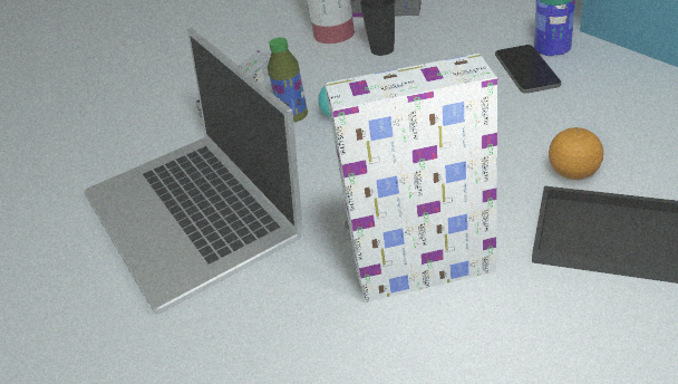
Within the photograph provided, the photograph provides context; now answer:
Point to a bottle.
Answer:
(287, 78)

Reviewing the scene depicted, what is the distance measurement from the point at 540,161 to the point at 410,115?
0.406 m

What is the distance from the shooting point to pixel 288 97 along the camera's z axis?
1.174 m

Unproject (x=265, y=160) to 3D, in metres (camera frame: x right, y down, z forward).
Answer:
(-0.102, -0.045, 0.971)

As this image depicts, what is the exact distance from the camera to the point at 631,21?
1.216 metres

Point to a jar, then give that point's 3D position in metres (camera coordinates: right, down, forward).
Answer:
(554, 19), at (0.394, -0.315, 1.212)

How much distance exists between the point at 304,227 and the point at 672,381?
0.513m

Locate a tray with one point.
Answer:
(626,236)

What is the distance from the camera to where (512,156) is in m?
1.049

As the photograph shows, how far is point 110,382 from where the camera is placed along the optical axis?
83.0cm

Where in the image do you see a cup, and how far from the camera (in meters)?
(379, 22), 1.300 meters

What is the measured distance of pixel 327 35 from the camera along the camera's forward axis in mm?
1409

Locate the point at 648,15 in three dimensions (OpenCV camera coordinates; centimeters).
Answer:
(55.7, -31.8, 118.0)

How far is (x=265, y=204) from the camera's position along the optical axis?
1023mm

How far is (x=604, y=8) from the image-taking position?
125.2 cm

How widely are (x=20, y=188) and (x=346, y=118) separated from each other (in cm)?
71.0

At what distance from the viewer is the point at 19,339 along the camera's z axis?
2.962 feet
